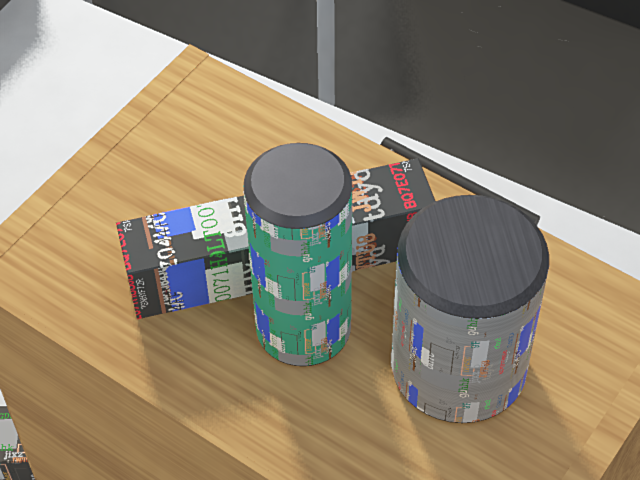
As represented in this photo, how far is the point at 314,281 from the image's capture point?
0.70m

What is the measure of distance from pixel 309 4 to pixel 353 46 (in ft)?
0.44

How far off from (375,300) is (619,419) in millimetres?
150

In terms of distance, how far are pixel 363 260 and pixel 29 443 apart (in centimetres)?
30.0

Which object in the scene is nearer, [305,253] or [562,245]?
[305,253]

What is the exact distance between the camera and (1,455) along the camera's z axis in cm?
103.1

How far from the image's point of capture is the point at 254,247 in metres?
0.69

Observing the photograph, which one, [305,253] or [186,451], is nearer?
[305,253]

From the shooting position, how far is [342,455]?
0.73 meters

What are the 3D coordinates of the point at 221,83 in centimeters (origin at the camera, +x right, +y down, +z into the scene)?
(-6.3, -10.0, 89.1)

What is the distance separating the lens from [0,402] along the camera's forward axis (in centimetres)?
109.9

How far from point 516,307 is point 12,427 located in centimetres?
51.5

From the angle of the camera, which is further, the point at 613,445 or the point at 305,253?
the point at 613,445

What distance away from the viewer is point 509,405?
74.3 cm

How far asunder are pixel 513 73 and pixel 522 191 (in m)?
1.27

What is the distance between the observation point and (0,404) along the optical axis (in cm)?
109.8

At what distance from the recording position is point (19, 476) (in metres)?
1.05

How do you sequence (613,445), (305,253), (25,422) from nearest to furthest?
1. (305,253)
2. (613,445)
3. (25,422)

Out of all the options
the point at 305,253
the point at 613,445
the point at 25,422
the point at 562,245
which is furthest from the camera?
the point at 25,422

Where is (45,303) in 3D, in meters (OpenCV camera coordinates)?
(-0.156, 0.036, 0.792)

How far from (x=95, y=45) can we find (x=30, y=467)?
1.517 feet

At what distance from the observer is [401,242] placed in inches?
26.81

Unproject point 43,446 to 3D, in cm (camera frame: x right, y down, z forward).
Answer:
(-18.6, 13.9, 93.5)
